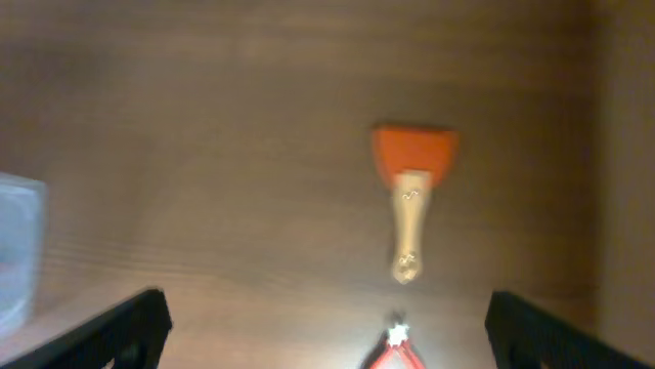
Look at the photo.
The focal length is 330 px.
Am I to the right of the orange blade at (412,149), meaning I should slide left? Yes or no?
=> no
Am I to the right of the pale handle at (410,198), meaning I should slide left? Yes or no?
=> no
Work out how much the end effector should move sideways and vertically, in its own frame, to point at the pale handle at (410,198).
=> 10.2 centimetres to the right and 11.2 centimetres down
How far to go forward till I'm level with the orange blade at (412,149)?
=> 32.8 centimetres
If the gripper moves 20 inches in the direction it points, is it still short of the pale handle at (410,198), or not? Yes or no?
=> no
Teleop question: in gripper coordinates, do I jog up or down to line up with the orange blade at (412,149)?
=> down
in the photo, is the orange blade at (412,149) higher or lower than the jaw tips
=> higher
